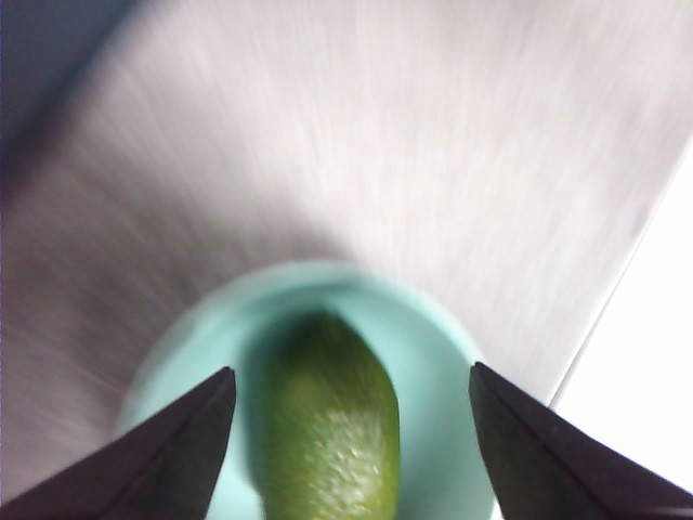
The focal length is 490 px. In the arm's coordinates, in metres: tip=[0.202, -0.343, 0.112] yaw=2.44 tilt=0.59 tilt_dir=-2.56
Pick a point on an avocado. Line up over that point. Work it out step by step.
Avocado: pixel (330, 434)
Spot straight below the gripper: (334, 375)
Error right in the picture ≈ -0.002 m
Error up in the picture ≈ -0.018 m
Picture right, in the arm's axes = (cos(yaw), sin(yaw)) = (cos(2.44), sin(2.44)) = (-0.764, 0.645)
Picture up, in the arm's axes = (-sin(yaw), cos(yaw)) = (-0.645, -0.764)
Move = error right × picture right + error up × picture up = -0.002 × (-0.764, 0.645) + (-0.018) × (-0.645, -0.764) = (0.013, 0.012) m
Goal = tip + move = (0.202, -0.343) + (0.013, 0.012) = (0.215, -0.331) m
Distance to move = √(0.013² + 0.012²) = 0.018 m
Lined up already (within 0.02 m)? 0.018 < 0.02, so yes
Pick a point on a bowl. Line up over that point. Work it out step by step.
Bowl: pixel (433, 359)
Spot straight below the gripper: (334, 375)
Error right in the picture ≈ 0.039 m
Error up in the picture ≈ 0.005 m
Picture right, in the arm's axes = (cos(yaw), sin(yaw)) = (cos(2.44), sin(2.44)) = (-0.764, 0.645)
Picture up, in the arm's axes = (-sin(yaw), cos(yaw)) = (-0.645, -0.764)
Move = error right × picture right + error up × picture up = 0.039 × (-0.764, 0.645) + 0.005 × (-0.645, -0.764) = (-0.033, 0.021) m
Goal = tip + move = (0.202, -0.343) + (-0.033, 0.021) = (0.169, -0.322) m
Distance to move = √((-0.033)² + 0.021²) = 0.039 m
Lined up already (within 0.02 m)? 0.039 ≥ 0.02, so no
